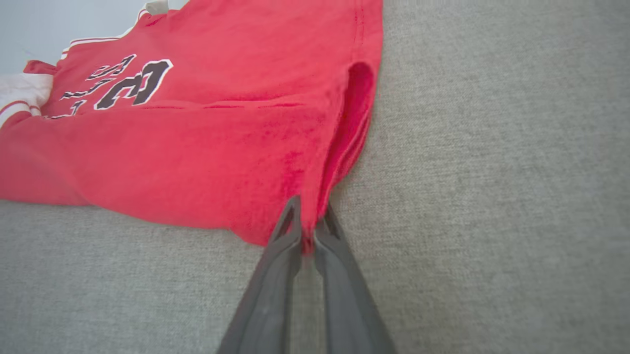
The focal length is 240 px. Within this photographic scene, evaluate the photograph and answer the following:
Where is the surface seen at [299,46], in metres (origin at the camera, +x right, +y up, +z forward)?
(-0.010, 0.088, 0.169)

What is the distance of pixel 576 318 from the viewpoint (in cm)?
6.6

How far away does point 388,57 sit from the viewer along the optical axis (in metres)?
0.145

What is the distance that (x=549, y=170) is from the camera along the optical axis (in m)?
0.090

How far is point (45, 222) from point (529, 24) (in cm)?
31.8

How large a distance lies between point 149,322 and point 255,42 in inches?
7.40

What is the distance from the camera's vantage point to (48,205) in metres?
0.152

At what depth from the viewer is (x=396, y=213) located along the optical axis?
96 millimetres

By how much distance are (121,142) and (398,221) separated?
16.2cm

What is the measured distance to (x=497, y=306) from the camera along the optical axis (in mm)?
74

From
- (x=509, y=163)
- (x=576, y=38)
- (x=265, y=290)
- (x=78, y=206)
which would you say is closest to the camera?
(x=265, y=290)

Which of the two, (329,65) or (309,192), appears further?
(329,65)

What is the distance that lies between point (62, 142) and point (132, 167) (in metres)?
0.070

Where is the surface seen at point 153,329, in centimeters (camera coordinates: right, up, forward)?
(-7.0, -6.5, 9.7)

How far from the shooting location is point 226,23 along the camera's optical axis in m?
0.219

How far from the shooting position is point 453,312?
0.076 meters

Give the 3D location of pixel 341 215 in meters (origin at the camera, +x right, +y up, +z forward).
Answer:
(0.011, -0.016, 0.101)

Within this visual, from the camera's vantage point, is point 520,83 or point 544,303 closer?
point 544,303

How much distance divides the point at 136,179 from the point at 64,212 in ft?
0.223

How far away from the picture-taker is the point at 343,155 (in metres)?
0.110

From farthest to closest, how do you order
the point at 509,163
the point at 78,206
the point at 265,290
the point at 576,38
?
the point at 78,206 > the point at 576,38 > the point at 509,163 > the point at 265,290

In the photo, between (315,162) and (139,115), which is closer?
(315,162)

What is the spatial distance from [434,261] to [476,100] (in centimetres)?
8.0
